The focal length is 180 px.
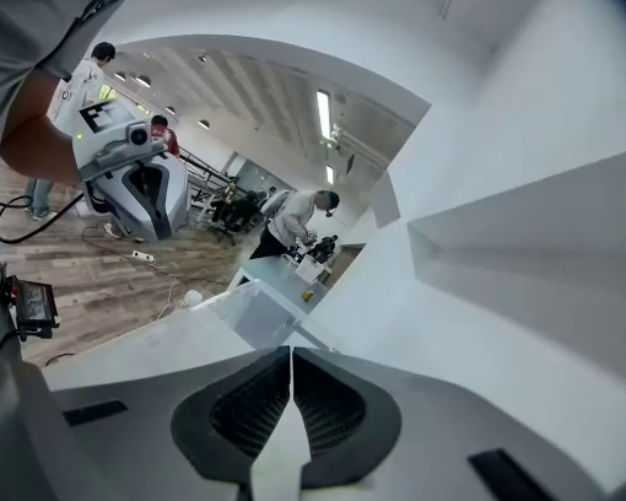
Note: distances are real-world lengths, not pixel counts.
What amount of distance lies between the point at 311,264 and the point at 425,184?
1.37 meters

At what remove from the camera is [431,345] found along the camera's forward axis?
37.6 cm

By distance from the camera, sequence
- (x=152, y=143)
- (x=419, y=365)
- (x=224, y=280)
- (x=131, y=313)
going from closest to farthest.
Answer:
(x=152, y=143)
(x=419, y=365)
(x=131, y=313)
(x=224, y=280)

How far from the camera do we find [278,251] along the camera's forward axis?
6.713ft

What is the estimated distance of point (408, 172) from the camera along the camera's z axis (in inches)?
26.38

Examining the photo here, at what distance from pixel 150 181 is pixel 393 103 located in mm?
1206

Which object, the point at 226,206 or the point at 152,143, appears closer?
the point at 152,143

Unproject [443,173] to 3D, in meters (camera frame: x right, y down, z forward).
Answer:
(0.517, -0.304, 0.643)

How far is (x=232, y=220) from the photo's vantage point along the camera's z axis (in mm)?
3186

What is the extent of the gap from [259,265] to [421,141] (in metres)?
1.30

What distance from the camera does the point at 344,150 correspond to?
316.2 cm

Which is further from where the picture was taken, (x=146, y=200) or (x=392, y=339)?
(x=392, y=339)

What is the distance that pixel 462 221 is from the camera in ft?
1.27

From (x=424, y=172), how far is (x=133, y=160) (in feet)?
2.75

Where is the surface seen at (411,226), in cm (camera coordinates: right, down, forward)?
(36.5, -9.1, 65.6)

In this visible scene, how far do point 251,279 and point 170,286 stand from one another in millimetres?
987

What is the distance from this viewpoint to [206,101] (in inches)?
186.51

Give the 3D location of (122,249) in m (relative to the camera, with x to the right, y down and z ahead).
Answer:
(-1.874, -0.041, 1.289)

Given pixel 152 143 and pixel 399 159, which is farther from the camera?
pixel 399 159

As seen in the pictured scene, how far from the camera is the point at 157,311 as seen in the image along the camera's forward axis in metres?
1.13

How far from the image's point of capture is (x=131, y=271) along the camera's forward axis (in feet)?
3.95

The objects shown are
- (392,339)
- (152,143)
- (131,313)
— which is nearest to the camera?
(152,143)

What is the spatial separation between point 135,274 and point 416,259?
2.05m
